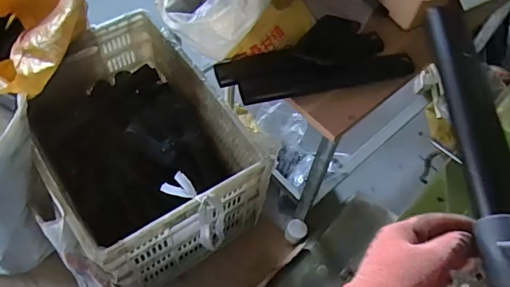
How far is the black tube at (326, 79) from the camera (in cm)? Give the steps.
Endpoints: (239, 92), (412, 62)
Actual size ≈ 32.1 cm
Size in the image = √((412 - 239)² + (92 - 62)²) = 176 px
Focal length ≈ 440 px
Depth = focal length · actual size / size in the image = 440 · 32.1 / 176 = 80.2 cm
